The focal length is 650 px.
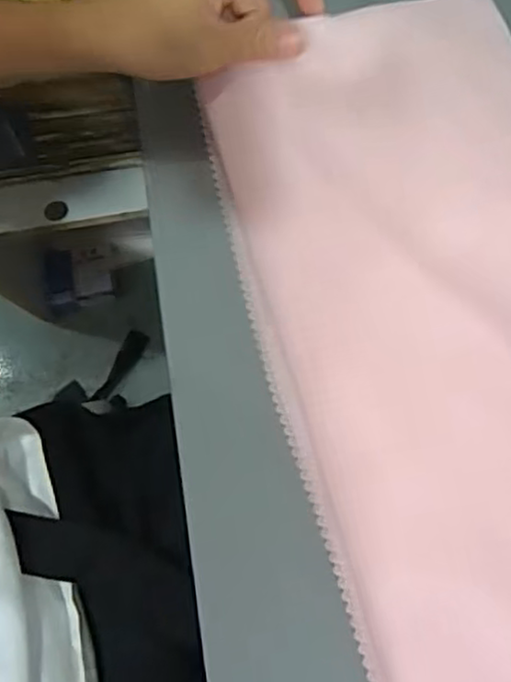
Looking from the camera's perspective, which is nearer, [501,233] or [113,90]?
[501,233]

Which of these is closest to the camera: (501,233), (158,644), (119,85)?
(501,233)

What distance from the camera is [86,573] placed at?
41.7cm

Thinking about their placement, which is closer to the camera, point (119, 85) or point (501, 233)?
point (501, 233)

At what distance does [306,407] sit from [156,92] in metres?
0.24

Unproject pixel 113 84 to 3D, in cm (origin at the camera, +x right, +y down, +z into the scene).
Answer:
(-14.6, -28.1, 70.3)

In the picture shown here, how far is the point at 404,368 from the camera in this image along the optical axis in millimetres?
354

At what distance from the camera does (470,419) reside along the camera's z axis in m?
0.34

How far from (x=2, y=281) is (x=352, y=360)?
34.75 inches

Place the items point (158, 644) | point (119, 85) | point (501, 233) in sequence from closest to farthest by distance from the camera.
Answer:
point (501, 233)
point (158, 644)
point (119, 85)

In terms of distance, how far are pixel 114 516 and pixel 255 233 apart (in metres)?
0.20

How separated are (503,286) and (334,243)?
9.9 centimetres

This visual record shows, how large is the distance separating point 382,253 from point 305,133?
0.09 metres

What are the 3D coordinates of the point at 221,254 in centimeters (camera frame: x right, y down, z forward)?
(-1.9, -6.0, 43.1)

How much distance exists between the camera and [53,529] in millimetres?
425

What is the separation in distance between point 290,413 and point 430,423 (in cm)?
7.8

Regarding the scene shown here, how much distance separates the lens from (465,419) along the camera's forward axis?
0.34m

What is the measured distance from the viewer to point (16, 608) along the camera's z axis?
0.39 metres

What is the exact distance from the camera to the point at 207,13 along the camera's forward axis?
35.6cm

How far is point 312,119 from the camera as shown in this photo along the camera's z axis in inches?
14.85

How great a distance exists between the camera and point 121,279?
1145 millimetres

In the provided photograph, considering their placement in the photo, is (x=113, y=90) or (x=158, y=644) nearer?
(x=158, y=644)

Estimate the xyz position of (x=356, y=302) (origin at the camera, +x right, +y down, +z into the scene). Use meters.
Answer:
(0.060, -0.024, 0.365)
